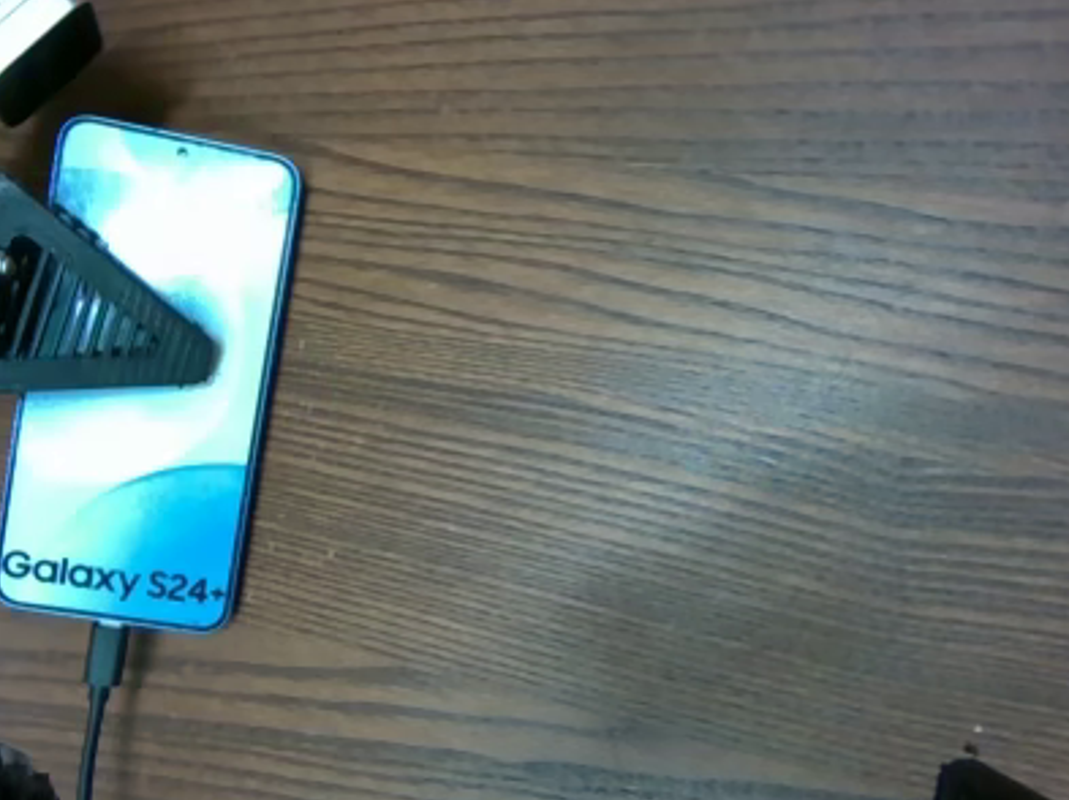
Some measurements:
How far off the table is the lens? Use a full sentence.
The lens's height over the table is 10.4 in.
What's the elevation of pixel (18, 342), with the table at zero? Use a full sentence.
Relative to the table, the height of pixel (18, 342) is 2.4 in.
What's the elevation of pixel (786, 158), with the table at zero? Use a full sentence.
Pixel (786, 158) is 0.0 in above the table.
